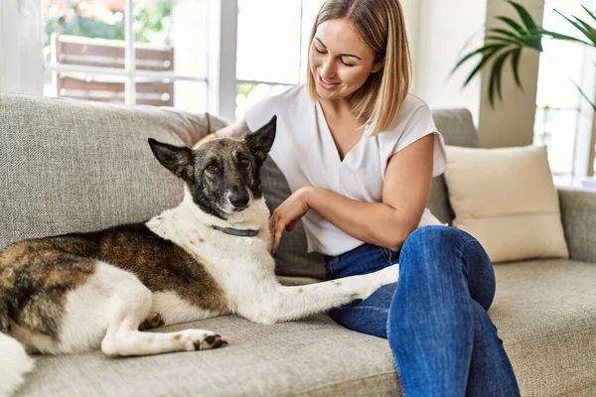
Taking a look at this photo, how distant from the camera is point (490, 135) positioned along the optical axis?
3328 mm

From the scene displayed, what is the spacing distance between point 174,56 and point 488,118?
180 centimetres

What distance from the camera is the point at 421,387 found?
1.27 m

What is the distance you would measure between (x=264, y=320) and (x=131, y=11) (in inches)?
64.9

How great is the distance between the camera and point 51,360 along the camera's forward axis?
4.19ft

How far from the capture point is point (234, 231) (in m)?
1.70

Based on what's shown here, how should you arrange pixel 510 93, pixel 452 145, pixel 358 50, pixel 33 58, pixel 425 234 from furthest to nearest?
pixel 510 93 > pixel 452 145 > pixel 33 58 > pixel 358 50 > pixel 425 234

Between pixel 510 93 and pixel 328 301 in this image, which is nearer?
pixel 328 301

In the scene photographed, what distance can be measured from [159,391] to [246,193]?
656 millimetres

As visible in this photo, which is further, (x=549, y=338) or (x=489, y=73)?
(x=489, y=73)

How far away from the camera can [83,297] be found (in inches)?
52.5

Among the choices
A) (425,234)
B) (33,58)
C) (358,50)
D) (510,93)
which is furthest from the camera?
(510,93)

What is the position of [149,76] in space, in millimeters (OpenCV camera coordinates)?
(-690, -565, 2648)

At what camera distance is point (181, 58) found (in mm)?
2787

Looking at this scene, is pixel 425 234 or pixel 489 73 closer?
pixel 425 234

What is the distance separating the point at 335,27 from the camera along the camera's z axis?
1.73 metres

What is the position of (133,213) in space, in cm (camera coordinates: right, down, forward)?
(-52, 5, 182)

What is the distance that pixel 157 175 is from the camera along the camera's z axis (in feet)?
6.21

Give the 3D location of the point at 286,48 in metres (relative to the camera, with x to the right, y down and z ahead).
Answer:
(-0.06, -0.82, 3.12)

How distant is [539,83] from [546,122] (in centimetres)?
35

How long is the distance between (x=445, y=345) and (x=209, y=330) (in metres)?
0.58

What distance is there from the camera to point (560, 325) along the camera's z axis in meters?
1.68

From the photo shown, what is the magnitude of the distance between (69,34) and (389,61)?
1483 millimetres
